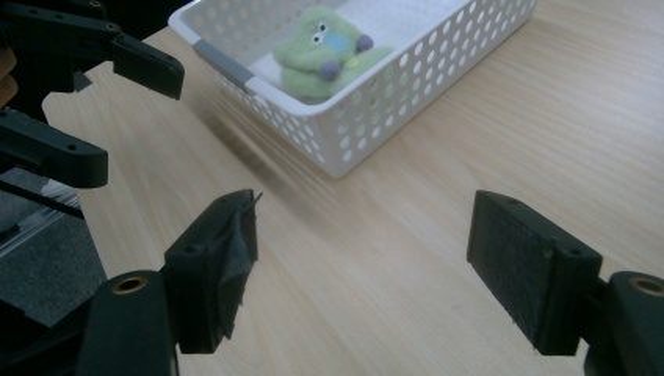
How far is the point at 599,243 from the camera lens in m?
0.203

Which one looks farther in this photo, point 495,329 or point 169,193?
point 169,193

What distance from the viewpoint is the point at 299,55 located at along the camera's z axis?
296mm

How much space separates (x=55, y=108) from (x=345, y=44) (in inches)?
14.41

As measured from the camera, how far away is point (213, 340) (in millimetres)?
70

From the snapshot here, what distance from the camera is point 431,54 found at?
24.6 centimetres

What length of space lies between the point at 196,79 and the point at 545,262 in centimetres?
39.3

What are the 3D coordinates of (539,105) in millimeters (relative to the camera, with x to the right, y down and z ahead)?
(165, -66, 266)

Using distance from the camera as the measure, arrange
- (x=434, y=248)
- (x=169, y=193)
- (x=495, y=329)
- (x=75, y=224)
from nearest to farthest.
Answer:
(x=495, y=329) → (x=434, y=248) → (x=169, y=193) → (x=75, y=224)

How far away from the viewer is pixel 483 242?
0.308ft

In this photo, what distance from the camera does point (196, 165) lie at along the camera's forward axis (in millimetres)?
309

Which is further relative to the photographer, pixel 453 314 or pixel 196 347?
pixel 453 314

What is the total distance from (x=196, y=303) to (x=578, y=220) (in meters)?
0.234

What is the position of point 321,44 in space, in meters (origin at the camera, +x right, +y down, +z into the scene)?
(-0.008, -0.128, 0.300)

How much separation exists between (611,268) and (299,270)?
18.7 centimetres

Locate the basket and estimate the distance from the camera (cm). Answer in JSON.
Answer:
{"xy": [407, 86], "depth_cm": 24.7}

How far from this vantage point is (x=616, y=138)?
0.779ft

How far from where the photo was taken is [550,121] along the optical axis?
256 mm
